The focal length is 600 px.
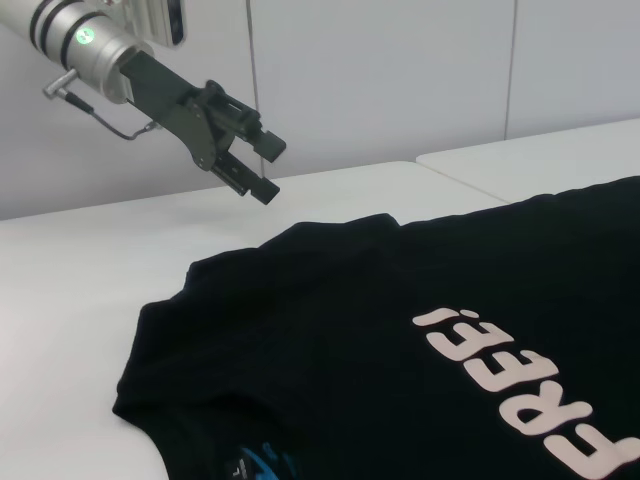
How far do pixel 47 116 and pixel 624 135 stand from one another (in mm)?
817

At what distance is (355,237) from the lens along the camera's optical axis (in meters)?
0.59

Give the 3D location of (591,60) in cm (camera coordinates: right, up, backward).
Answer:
(41.7, 28.5, -96.0)

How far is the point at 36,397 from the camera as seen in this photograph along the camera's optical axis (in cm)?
39.1

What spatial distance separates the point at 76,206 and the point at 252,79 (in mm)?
278

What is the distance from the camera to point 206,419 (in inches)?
14.08

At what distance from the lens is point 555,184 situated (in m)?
0.74

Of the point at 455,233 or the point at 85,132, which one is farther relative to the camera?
the point at 85,132

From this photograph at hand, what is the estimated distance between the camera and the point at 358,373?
0.40m

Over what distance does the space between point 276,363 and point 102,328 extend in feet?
0.50

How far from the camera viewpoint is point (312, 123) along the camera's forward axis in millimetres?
841

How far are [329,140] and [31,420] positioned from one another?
1.903ft

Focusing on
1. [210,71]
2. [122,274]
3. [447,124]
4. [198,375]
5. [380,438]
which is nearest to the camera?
[380,438]

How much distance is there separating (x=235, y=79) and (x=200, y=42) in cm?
6.1

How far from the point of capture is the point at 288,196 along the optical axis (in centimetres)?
74.6

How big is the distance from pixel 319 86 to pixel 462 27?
0.739 ft

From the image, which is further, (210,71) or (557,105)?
(557,105)

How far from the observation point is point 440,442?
0.33 metres

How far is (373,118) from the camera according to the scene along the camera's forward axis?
0.87m

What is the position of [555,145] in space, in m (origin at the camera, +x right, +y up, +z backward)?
(0.341, 0.143, -0.905)

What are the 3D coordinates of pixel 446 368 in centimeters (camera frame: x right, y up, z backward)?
(7.9, -8.3, -39.7)

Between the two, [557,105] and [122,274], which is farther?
[557,105]

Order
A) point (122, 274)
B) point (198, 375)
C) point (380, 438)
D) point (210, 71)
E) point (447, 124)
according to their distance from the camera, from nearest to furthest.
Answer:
point (380, 438)
point (198, 375)
point (122, 274)
point (210, 71)
point (447, 124)
